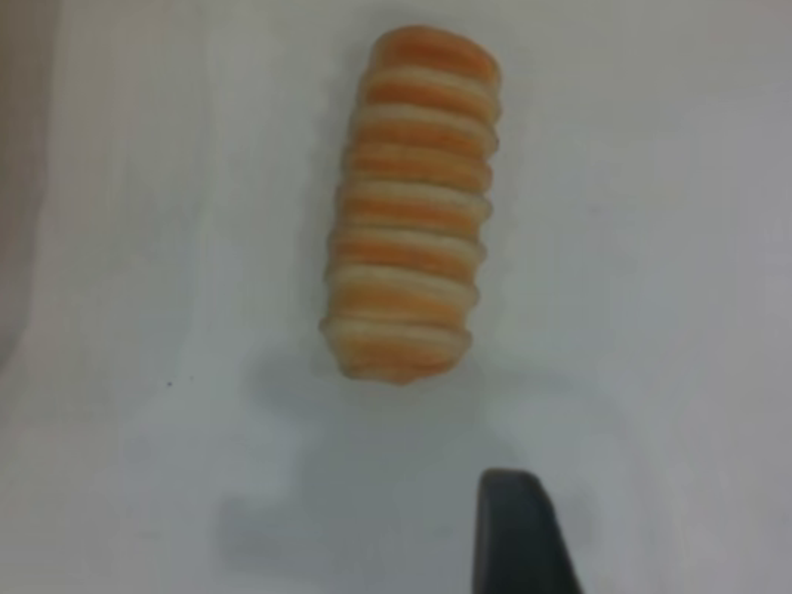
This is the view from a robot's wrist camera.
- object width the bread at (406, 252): 6.1 centimetres
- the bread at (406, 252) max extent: 14.3 centimetres
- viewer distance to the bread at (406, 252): 34.8 centimetres
